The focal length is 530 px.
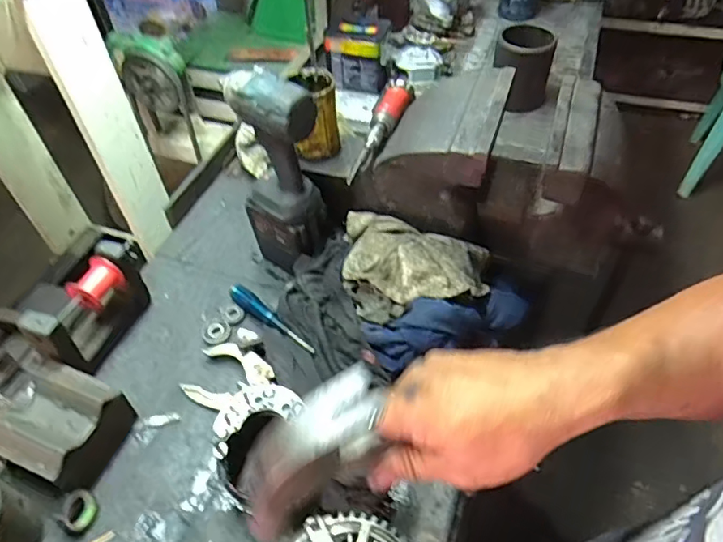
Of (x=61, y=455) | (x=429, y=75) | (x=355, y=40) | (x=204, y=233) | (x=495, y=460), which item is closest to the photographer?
(x=495, y=460)

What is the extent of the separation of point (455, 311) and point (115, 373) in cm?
48.8

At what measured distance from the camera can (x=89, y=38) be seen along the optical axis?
0.790 meters

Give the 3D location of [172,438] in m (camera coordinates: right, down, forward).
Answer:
(-0.248, 0.220, 0.685)

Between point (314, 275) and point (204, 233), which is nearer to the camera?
point (314, 275)

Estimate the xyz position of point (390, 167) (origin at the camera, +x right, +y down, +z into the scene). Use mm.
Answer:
(39, -140, 707)

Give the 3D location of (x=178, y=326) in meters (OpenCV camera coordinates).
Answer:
(-0.279, 0.084, 0.797)

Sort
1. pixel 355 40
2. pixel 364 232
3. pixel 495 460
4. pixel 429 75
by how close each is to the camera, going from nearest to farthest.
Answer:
pixel 495 460
pixel 364 232
pixel 355 40
pixel 429 75

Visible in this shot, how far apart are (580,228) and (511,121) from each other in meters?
0.423

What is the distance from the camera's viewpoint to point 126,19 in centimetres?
173.7

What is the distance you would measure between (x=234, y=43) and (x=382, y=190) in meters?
0.887

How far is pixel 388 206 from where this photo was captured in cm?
77.9

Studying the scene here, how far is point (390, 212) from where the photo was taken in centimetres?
78.6

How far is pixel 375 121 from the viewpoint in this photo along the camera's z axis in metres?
0.756

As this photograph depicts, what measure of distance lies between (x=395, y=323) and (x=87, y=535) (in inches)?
17.46

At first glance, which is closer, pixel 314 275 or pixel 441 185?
pixel 441 185

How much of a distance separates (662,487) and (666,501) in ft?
0.113

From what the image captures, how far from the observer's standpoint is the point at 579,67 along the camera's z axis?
122.4cm

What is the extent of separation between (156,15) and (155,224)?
1.044 m

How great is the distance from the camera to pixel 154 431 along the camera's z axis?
69.1 cm

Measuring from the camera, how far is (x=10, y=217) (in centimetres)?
111.7

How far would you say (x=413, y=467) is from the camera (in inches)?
13.41

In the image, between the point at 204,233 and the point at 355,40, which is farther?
the point at 355,40
